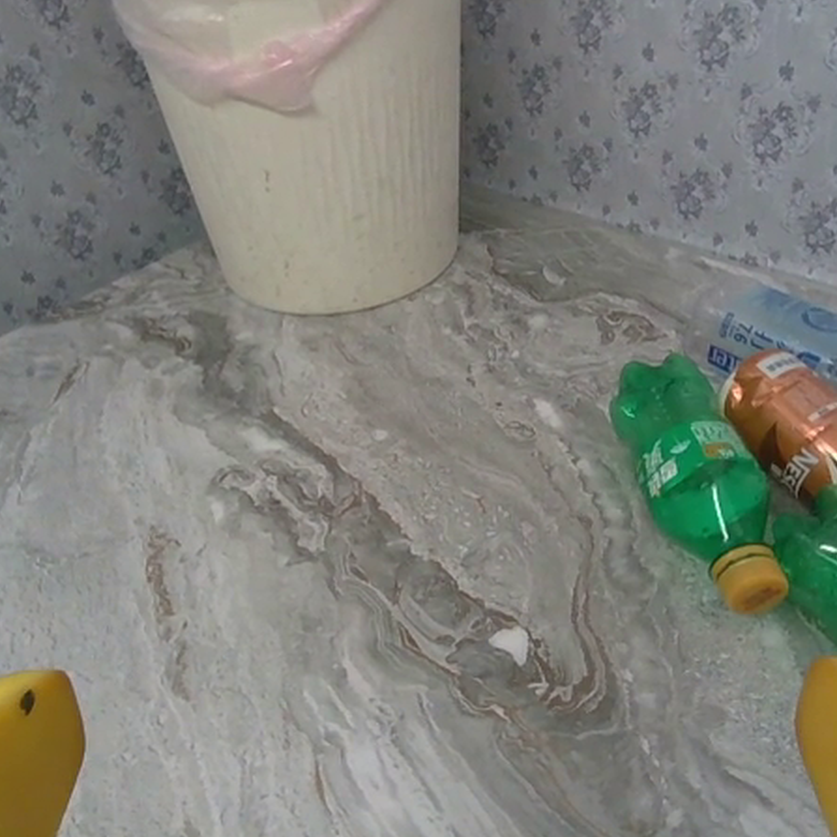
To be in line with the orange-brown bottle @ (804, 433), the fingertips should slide 7.9 inches to the right.
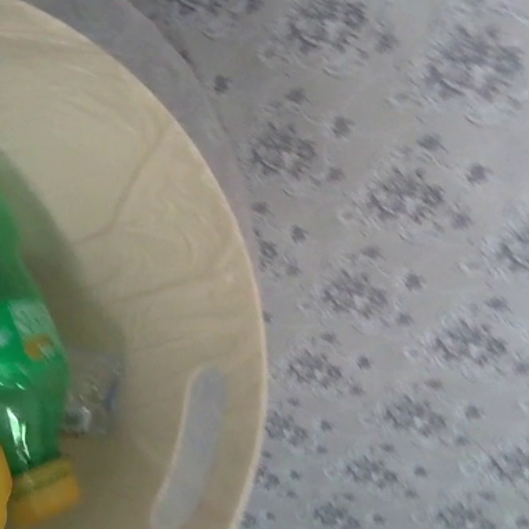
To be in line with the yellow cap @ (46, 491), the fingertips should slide 3.9 inches to the left.
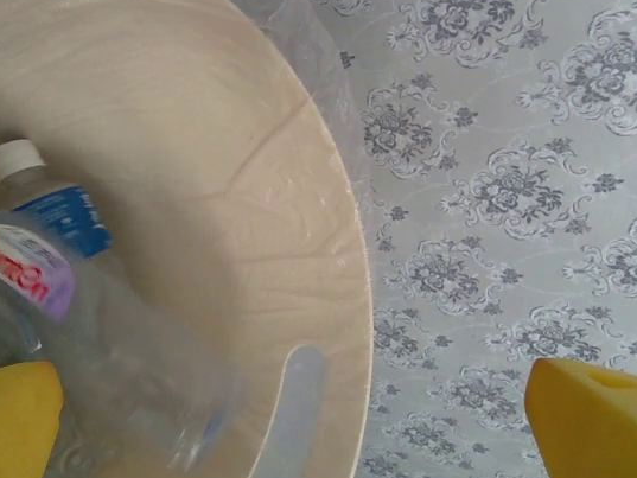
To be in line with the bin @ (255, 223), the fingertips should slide 0.8 inches to the left.
